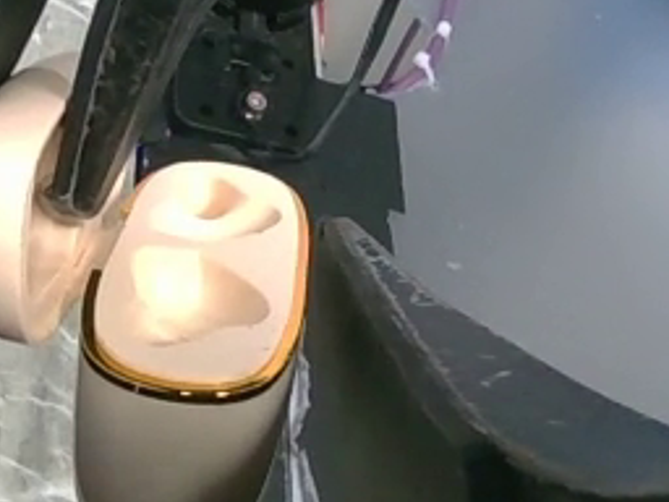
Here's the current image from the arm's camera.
How much is the distance from pixel [628, 260] to pixel [526, 9] (mm)? Digits only.
164
Find the distance between pixel [500, 134] and the camera. [mm] Digits only.
528
From this vantage point, how far off is pixel [560, 430] (mm)? Digits only.
83
How far back from the lens is pixel [628, 260] (mm)? Digits only.
521
How far apart, point to point, are pixel [560, 430] and pixel [395, 335] (mm)? Digits only.
24
